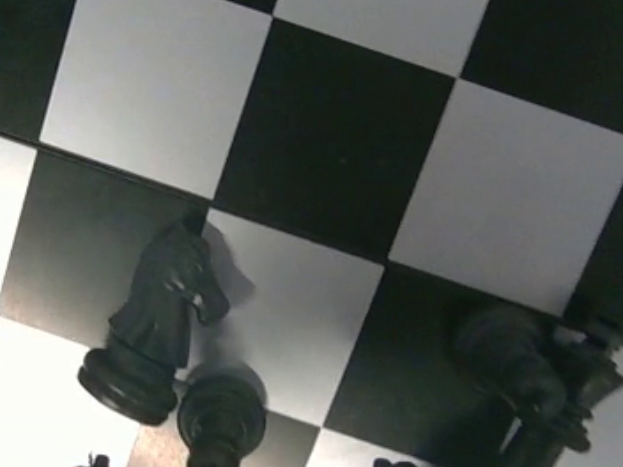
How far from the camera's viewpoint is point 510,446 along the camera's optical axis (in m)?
0.119

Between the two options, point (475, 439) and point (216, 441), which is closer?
point (216, 441)

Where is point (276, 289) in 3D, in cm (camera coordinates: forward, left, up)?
(12.1, 0.6, -1.0)

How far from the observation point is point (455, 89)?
0.117 meters

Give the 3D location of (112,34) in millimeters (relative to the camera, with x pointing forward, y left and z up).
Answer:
(112, 33, 33)

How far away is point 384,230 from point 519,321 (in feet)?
0.086

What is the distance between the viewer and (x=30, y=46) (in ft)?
0.367

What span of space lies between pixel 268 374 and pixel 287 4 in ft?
0.206

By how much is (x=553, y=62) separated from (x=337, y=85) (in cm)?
3.4

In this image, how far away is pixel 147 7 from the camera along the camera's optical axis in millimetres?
112

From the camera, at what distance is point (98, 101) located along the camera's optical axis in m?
0.114

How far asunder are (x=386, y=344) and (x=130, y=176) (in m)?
0.053

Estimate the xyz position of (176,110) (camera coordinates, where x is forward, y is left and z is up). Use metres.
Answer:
(0.115, 0.023, 0.021)

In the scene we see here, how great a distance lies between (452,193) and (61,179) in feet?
0.218

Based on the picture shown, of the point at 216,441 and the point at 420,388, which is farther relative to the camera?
the point at 420,388

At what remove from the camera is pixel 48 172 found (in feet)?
0.379

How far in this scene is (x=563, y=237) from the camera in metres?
0.122

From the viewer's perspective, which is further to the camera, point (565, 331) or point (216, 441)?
point (565, 331)

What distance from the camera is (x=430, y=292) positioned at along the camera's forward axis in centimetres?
12.2

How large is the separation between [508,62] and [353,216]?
0.035 m

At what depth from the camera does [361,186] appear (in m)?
0.119
